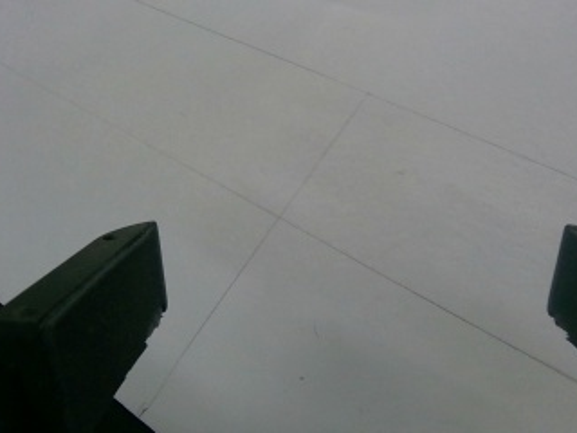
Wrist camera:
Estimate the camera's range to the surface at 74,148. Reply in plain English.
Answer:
The range from the camera to the surface at 74,148 is 10 inches.
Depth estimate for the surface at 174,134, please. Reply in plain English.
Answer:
The surface at 174,134 lies at roughly 9 inches from the camera.
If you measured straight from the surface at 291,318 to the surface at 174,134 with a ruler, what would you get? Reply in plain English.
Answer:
In the real scene, the surface at 291,318 and the surface at 174,134 are separated by 5 inches, point to point.
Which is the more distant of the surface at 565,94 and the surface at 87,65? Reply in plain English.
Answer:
Depth comparison of the surface at 565,94 and the surface at 87,65: the farther is the surface at 87,65.
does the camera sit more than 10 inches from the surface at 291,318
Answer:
no
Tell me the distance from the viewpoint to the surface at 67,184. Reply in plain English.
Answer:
The depth of the surface at 67,184 is 9 inches.
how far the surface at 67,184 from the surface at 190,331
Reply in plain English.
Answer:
The distance separating the surface at 67,184 and the surface at 190,331 is roughly 5 inches.
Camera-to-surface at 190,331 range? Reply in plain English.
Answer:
From the look of it, the surface at 190,331 is 7 inches from the camera.
